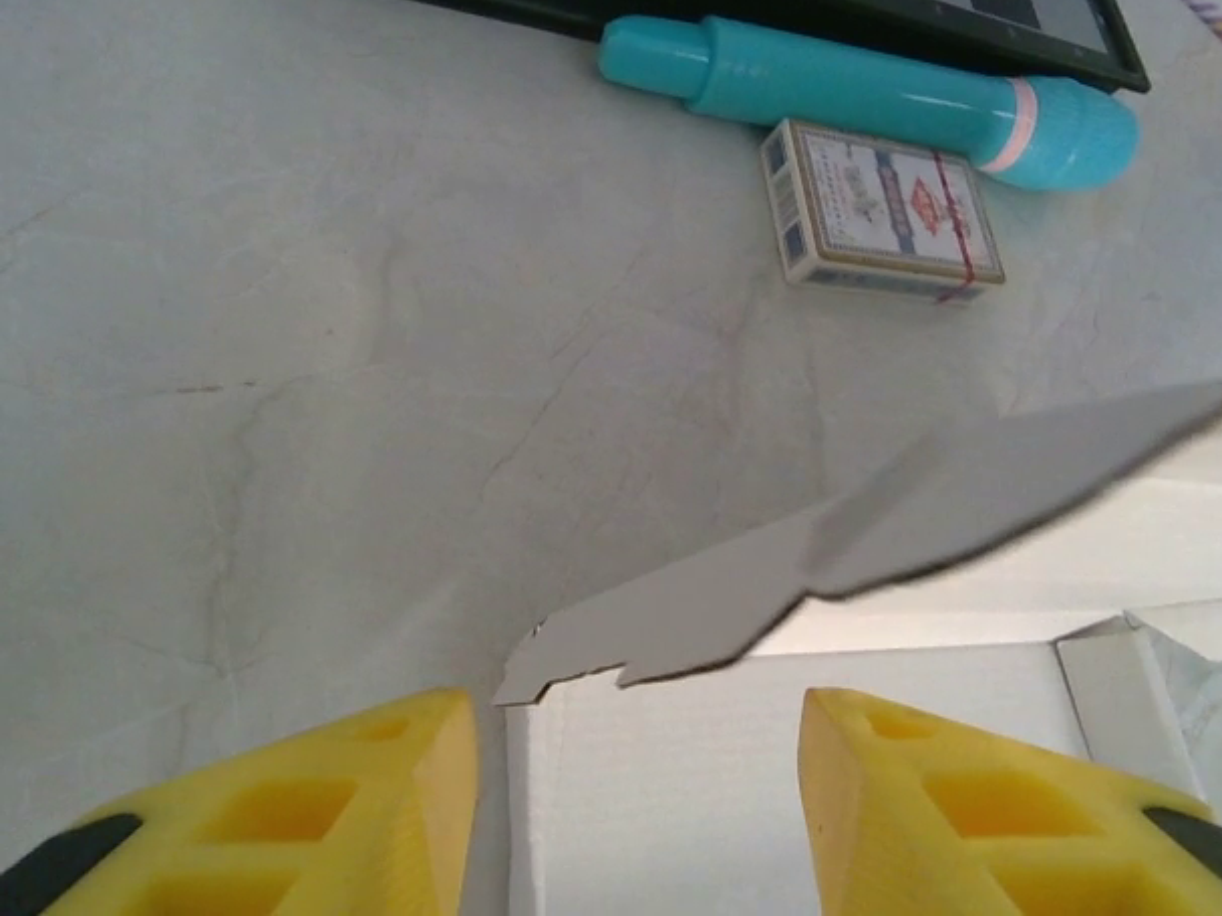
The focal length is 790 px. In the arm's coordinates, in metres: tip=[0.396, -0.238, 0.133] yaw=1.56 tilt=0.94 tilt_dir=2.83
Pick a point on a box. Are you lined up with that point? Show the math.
Box: pixel (675, 806)
Spot straight below the gripper: (463, 764)
Gap right in the image ≈ 0.056 m
Gap up in the image ≈ -0.009 m
Image right, in the arm's axes = (cos(yaw), sin(yaw)) = (cos(1.56), sin(1.56)) = (0.011, 1.000)
Image up, in the arm's axes = (-sin(yaw), cos(yaw)) = (-1.000, 0.011)
Move = gap right · image right + gap up · image up = 0.056 · (0.011, 1.000) + (-0.009) · (-1.000, 0.011) = (0.010, 0.056) m
New position = tip + move = (0.396, -0.238) + (0.010, 0.056) = (0.406, -0.182) m
Length of the move = √(0.010² + 0.056²) = 0.057 m
Lined up (within 0.02 m)? 0.057 ≥ 0.02, so no
